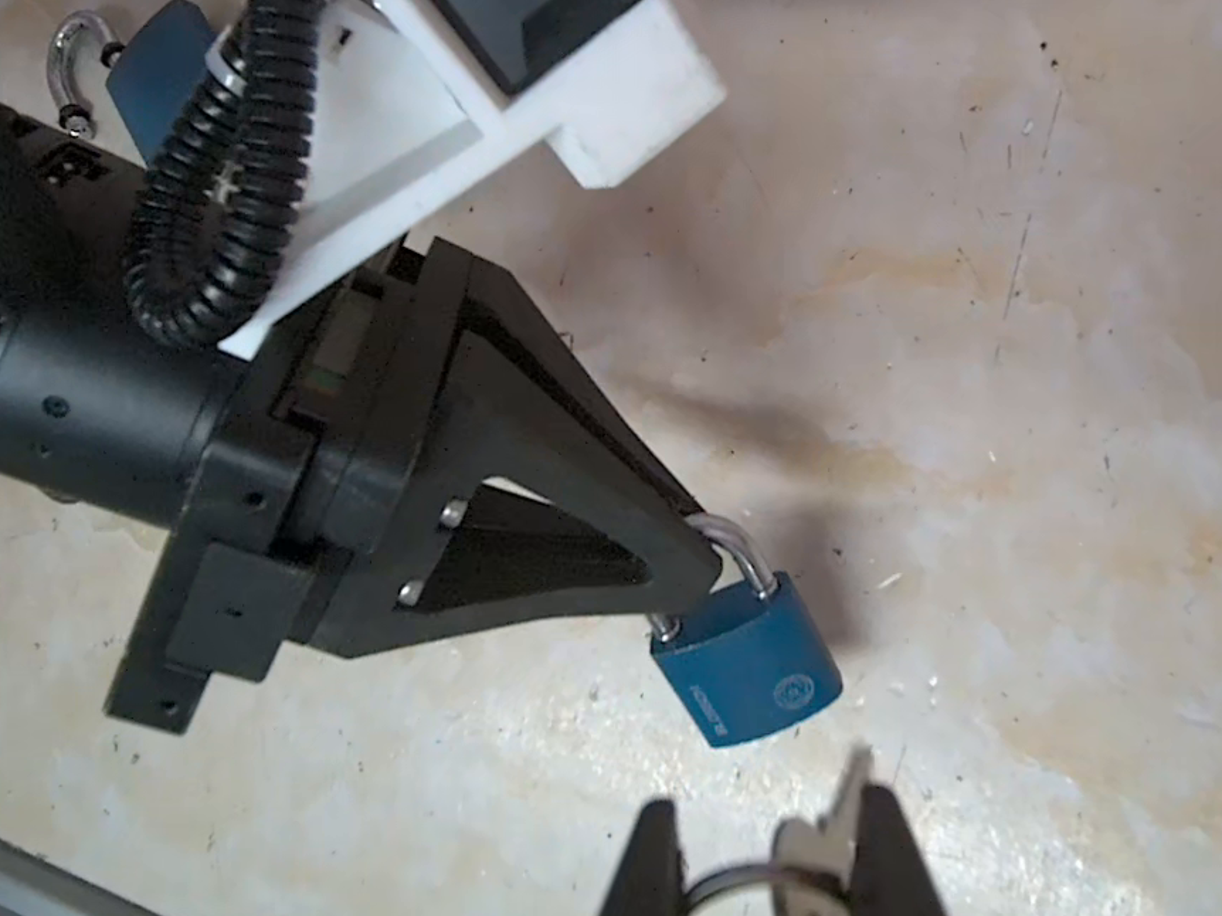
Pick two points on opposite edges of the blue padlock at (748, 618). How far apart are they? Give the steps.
Physical span ≈ 3.6 cm
Endpoints: (658, 665), (798, 593)
Span in the image = sqrt((798 - 658)^2 + (665 - 593)^2) = 157 px
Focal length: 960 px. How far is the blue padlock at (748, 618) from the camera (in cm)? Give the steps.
Depth = focal length * physical span / span in the image = 960 * 3.6 / 157 = 22.0 cm
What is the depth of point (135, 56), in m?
0.338
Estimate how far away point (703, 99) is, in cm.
15.3
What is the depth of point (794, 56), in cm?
27.3
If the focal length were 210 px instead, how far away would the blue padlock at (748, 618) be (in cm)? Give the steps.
Depth = focal length * physical span / span in the image = 210 * 3.6 / 157 = 4.8 cm
